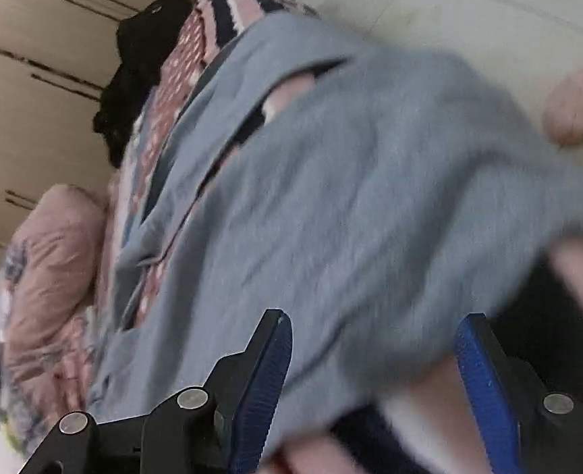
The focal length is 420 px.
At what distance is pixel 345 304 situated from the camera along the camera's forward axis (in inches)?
5.76

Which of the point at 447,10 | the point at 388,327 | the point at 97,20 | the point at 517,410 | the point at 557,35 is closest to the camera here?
the point at 517,410

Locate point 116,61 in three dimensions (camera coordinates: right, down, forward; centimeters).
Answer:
(-95.9, -89.0, 191.6)

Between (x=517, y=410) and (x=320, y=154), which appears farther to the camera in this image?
(x=320, y=154)

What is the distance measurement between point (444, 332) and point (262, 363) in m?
0.07

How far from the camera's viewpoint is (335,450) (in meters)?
0.15

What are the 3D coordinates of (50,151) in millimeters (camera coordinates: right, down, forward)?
(-1423, -460, 2093)

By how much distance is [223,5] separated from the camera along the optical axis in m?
0.62

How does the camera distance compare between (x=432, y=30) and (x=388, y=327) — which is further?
(x=432, y=30)

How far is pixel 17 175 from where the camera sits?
2111mm

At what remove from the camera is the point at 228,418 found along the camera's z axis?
76 mm

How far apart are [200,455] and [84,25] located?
2269 millimetres

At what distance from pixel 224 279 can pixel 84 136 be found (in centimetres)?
229.4

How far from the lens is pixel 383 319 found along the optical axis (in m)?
0.14

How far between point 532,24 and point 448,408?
83.9 cm

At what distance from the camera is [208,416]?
0.256 ft

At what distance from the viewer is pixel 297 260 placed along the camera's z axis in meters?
0.18

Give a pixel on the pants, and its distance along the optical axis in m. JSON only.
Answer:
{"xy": [365, 188], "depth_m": 0.166}
